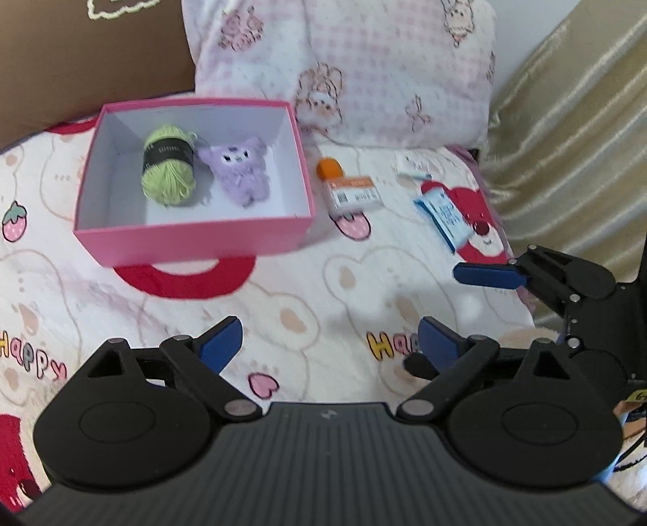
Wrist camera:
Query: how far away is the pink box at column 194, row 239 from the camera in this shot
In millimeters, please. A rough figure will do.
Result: 327 millimeters
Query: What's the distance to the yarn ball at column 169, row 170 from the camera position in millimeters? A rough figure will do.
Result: 350 millimeters
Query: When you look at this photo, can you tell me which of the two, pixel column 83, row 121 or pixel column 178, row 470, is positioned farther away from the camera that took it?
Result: pixel column 83, row 121
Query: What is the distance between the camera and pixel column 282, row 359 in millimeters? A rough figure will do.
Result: 368 millimeters
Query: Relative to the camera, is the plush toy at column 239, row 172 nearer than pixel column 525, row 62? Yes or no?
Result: yes
